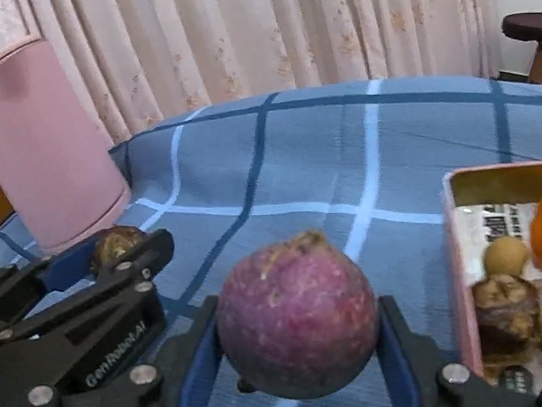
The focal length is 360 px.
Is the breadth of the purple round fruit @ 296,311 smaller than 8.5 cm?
Yep
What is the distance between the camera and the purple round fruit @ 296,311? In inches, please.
Somewhere near 3.4 in.
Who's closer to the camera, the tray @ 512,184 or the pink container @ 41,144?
That's the tray.
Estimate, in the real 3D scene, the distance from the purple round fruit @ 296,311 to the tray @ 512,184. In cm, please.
It comes to 17.5 cm.
